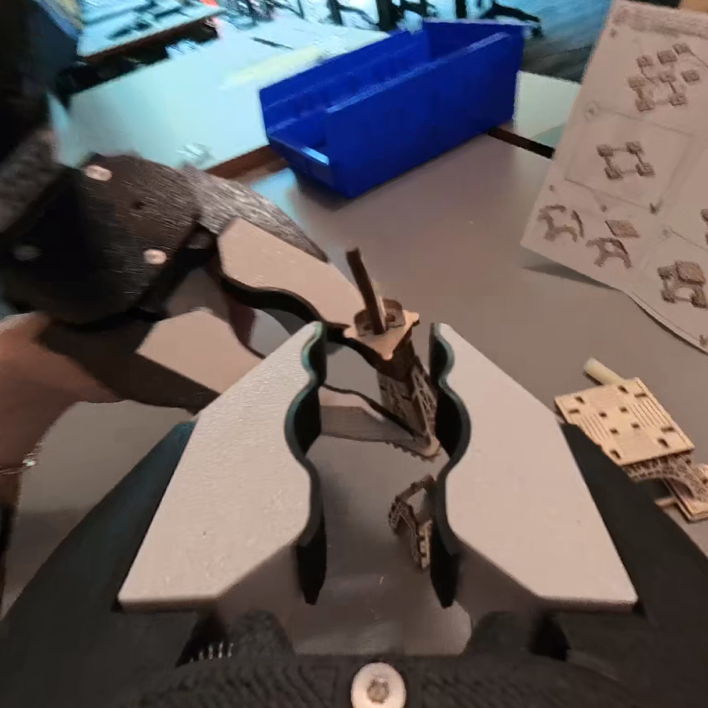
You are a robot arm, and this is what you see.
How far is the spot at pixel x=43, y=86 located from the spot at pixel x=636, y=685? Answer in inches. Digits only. 7.4
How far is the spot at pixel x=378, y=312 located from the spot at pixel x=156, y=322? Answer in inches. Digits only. 3.3
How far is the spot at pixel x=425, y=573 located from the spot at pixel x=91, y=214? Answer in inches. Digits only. 8.6
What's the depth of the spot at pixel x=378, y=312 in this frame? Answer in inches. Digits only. 5.8
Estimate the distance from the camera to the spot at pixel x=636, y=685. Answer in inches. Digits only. 2.0
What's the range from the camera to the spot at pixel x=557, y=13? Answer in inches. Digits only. 143.4
